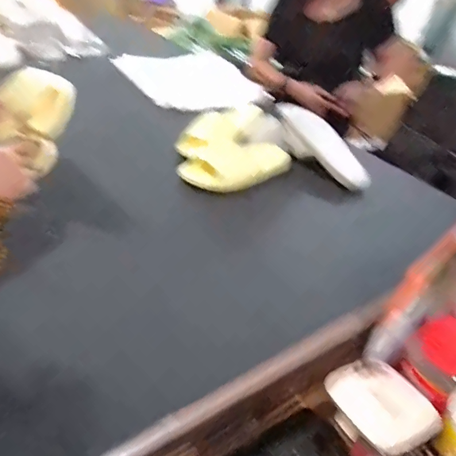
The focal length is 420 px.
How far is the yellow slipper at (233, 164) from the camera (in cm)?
87.7
